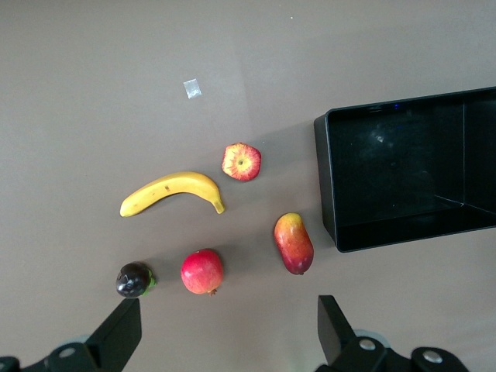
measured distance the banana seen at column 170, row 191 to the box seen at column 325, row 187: 277 millimetres
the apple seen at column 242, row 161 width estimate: 64 millimetres
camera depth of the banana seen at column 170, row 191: 532 millimetres
